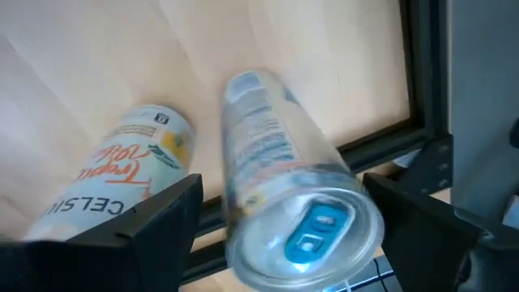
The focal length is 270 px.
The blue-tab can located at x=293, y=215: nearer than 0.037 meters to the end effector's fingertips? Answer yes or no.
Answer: yes
